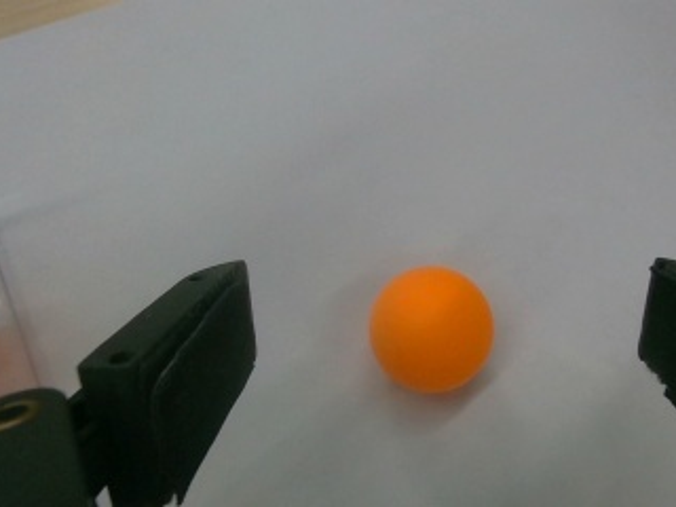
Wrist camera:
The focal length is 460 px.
The real width of the orange ball @ (432,328) is roughly 0.04 metres.
